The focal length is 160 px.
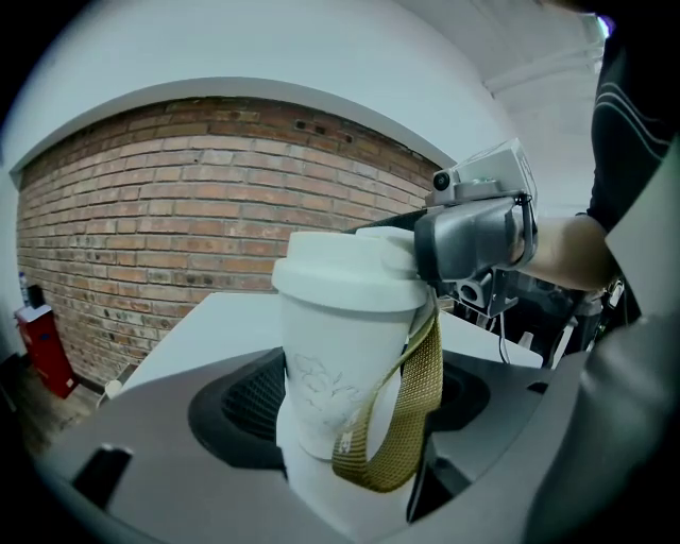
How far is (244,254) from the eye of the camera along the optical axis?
0.48m

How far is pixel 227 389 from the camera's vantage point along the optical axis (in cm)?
4.2

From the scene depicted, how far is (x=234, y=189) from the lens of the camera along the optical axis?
0.43 meters

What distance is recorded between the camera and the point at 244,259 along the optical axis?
0.48 m

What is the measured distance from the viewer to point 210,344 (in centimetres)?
23.1

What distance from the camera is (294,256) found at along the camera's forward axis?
0.198 ft

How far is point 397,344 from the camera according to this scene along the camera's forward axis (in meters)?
0.06

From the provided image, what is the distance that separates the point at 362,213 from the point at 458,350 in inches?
21.28

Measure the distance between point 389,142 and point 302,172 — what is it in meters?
0.43

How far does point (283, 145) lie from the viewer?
44.9 centimetres

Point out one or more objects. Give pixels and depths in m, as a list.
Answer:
- white bottle [328,361]: 0.060 m

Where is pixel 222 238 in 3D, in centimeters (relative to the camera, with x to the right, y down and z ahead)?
(-37.9, -10.4, 44.1)

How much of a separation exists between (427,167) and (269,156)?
740mm

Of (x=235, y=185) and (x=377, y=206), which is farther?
(x=377, y=206)

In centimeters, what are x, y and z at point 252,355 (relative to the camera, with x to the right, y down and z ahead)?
(-4.4, 4.2, 6.8)

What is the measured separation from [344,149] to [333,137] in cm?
6.3

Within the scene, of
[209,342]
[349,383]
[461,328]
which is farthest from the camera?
[461,328]

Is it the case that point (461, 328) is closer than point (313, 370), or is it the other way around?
point (313, 370)
